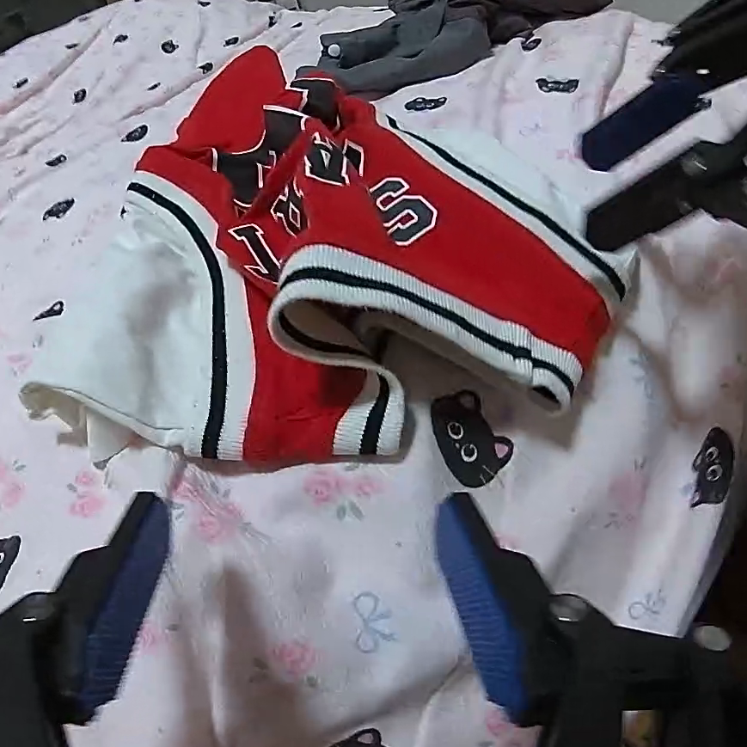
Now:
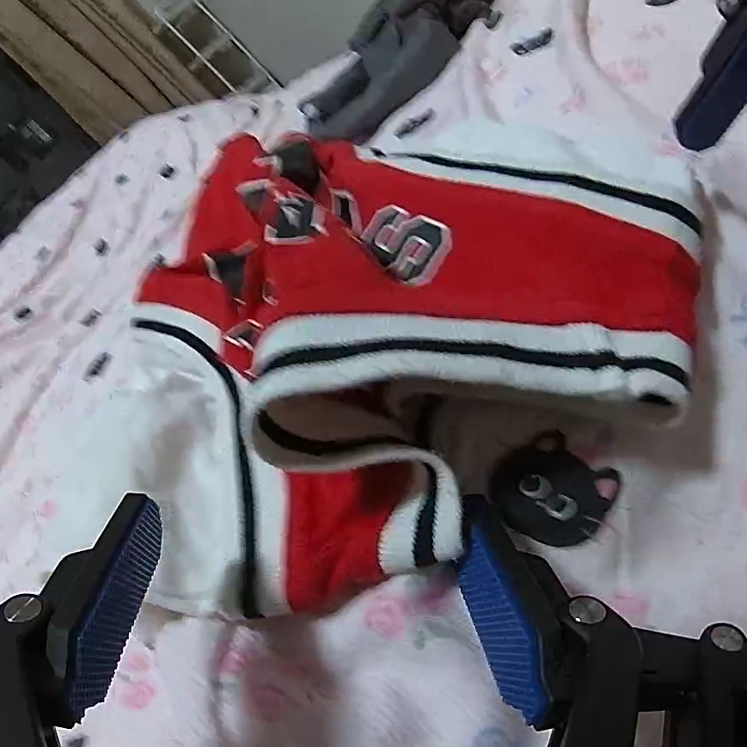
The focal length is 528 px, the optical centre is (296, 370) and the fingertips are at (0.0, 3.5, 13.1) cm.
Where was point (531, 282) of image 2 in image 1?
[489, 280]
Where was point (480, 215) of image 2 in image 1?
[465, 213]
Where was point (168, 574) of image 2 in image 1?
[139, 406]
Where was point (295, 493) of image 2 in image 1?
[264, 367]
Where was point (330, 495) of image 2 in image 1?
[295, 376]
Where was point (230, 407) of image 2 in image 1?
[212, 287]
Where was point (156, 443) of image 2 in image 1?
[144, 298]
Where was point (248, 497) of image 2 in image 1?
[219, 363]
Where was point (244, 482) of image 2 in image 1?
[216, 351]
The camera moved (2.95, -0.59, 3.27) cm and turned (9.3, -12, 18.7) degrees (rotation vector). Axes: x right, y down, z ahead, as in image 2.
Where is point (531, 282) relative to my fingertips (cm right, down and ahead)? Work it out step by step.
Match in image 1: (489, 280)
Lens distortion: too large to triangulate
Estimated depth ≈ 11.4 cm
Right of the camera ≈ 5.5 cm
Down from the camera ≈ -2.1 cm
Offset = (right, down, depth) − fingertips = (5.5, -2.1, 11.4) − (0.0, 3.5, 13.1) = (5.5, -5.6, -1.7) cm
Would closing now pinch that exact spot? no
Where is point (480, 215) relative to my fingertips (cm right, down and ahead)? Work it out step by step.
Match in image 1: (465, 213)
Lens distortion: large, but it mostly cancels out here
Corrected for the turn = (465, 213) rotated by (-9.3, 12, -18.7) degrees = (535, 227)
Disparity in x = 535 − 480 = 55 px
Pixels from centre = 535 − 296 = 239 px
Depth = (focal length × move right − pixels from centre × move ahead) ÷ disparity = (528 × 2.95 − 239 × 3.27) ÷ 55 = (1557.6 − 781.53) ÷ 55 = 776.07 ÷ 55 = 14.1 cm
Right of the camera ≈ 5.3 cm
Down from the camera ≈ -4.5 cm
Offset = (right, down, depth) − fingertips = (5.3, -4.5, 14.1) − (0.0, 3.5, 13.1) = (5.3, -8.0, 1.0) cm
Would closing now pinch that exact spot? no
